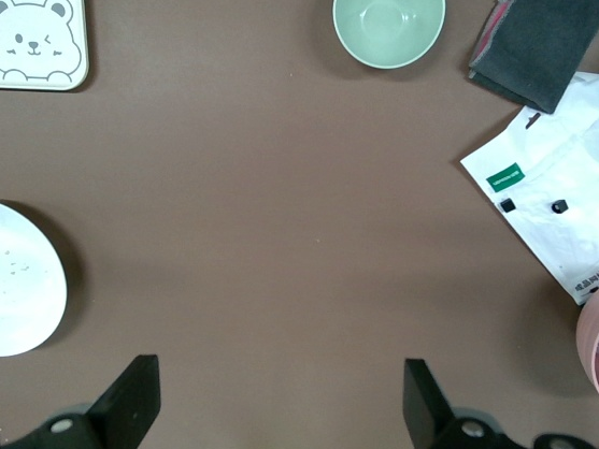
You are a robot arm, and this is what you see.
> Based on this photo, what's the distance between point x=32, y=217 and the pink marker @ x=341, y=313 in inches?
Not found.
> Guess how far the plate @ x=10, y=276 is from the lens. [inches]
~23.1 in.
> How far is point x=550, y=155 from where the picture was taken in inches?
~20.0 in.
